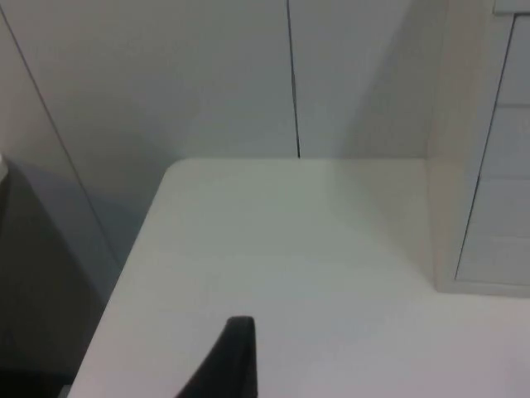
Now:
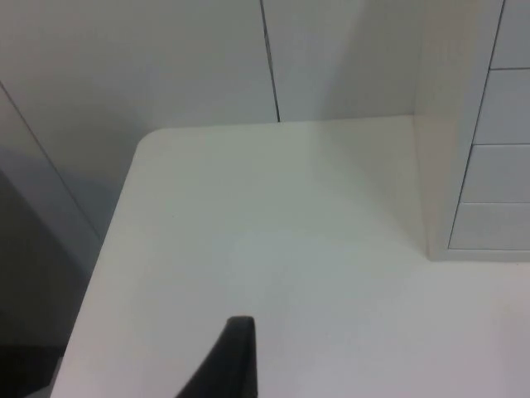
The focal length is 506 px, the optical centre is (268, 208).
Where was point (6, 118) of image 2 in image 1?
[45, 140]
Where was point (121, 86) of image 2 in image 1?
[155, 116]
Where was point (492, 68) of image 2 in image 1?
[498, 105]
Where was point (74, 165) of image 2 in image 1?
[103, 188]
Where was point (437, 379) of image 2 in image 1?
out of view
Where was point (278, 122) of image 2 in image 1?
[298, 157]
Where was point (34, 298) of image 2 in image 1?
[46, 320]
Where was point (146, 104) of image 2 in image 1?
[176, 134]
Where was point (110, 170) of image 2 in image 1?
[136, 195]
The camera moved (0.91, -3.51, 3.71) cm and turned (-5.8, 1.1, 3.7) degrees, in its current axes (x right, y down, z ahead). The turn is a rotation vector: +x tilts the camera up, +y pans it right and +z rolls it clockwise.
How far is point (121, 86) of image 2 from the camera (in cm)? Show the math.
Match in image 1: (155, 116)
Lens distortion: small
Without the rotation = (155, 116) rotated by (5.8, -1.1, -3.7) degrees = (134, 69)
Shift in y = 69 - 86 = -17 px
Pixels from centre = 69 - 208 = -139 px
Depth = (focal length · move down - pixels from centre · move ahead) / shift = (506 · (-3.51) - (-139) · 3.71) / (-17) = (-1776.06 - (-515.69)) / (-17) = -1260.37 / (-17) = 74.1 cm
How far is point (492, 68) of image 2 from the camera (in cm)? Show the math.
Match in image 1: (498, 105)
Lens distortion: small
Without the rotation = (498, 105) rotated by (5.8, -1.1, -3.7) degrees = (484, 37)
Shift in y = 37 - 68 = -31 px
Pixels from centre = 37 - 208 = -171 px
Depth = (focal length · move down - pixels from centre · move ahead) / shift = (506 · (-3.51) - (-171) · 3.71) / (-31) = (-1776.06 - (-634.41)) / (-31) = -1141.65 / (-31) = 36.8 cm
